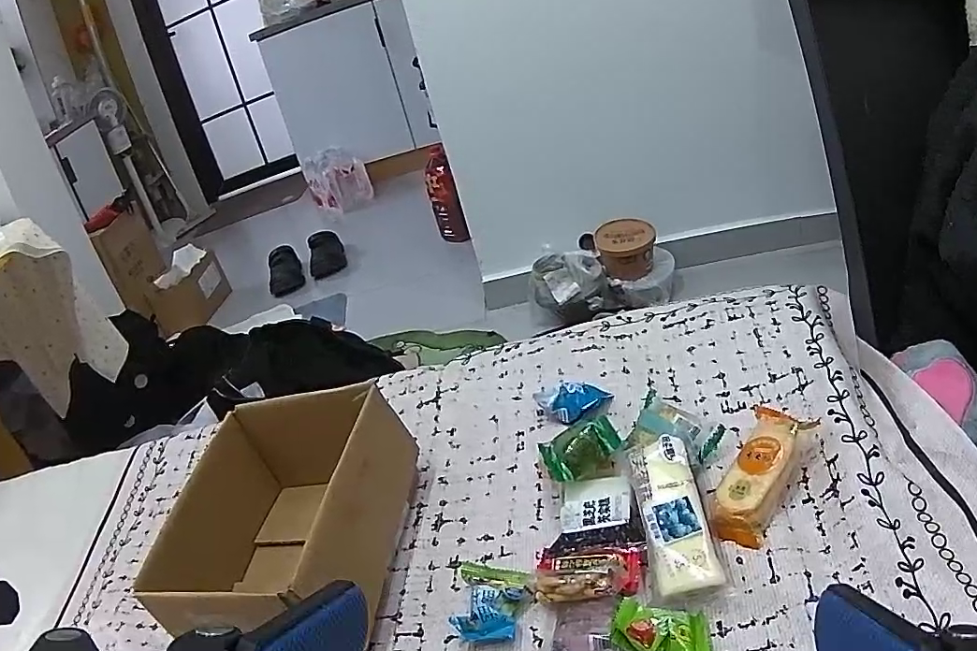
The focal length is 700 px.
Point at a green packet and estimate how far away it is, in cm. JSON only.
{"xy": [654, 636], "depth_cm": 40.0}
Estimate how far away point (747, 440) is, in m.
0.538
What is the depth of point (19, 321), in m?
1.096
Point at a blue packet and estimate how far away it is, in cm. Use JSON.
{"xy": [571, 399], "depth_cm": 58.3}
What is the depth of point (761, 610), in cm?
41.8
